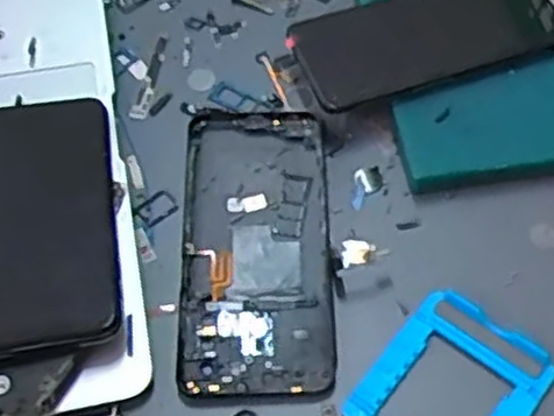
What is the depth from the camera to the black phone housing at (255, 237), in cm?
44.2
